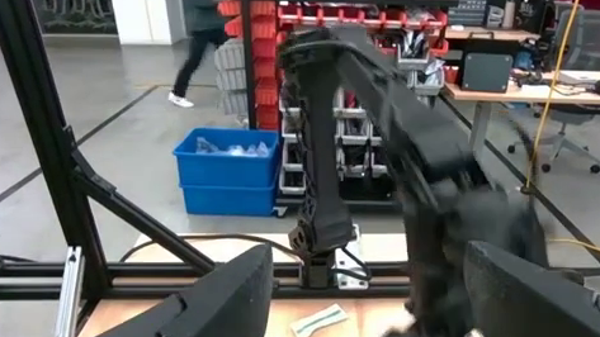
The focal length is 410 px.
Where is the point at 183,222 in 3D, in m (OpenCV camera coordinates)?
(-0.663, 0.311, 2.376)

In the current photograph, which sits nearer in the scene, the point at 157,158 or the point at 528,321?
the point at 528,321

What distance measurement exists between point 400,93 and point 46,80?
43.5 centimetres

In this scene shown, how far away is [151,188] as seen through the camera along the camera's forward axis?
276.1 cm

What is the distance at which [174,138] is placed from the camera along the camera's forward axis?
353.9cm

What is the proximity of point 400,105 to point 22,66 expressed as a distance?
0.451 meters

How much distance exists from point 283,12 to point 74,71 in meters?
4.155

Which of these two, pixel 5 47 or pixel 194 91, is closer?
pixel 5 47

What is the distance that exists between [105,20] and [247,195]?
4781mm

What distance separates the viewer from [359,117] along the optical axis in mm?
2339

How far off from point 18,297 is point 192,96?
4.101 meters

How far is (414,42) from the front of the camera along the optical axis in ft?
7.049

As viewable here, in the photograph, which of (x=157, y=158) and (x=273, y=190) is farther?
(x=157, y=158)

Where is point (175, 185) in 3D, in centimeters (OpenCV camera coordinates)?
(-81.9, 11.7, 277.4)

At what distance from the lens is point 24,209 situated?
2.510m

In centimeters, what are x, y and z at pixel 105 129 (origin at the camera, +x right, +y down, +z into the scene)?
(-170.2, -33.6, 373.5)

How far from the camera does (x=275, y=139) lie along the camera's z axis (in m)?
2.559

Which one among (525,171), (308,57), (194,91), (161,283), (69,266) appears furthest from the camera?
(194,91)

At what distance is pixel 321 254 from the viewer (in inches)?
25.71

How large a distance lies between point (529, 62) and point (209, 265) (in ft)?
9.065

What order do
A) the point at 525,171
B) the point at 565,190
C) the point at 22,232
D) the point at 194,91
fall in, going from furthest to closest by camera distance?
the point at 194,91 > the point at 525,171 > the point at 565,190 > the point at 22,232

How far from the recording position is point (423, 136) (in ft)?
1.202

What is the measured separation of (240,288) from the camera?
3.05 inches
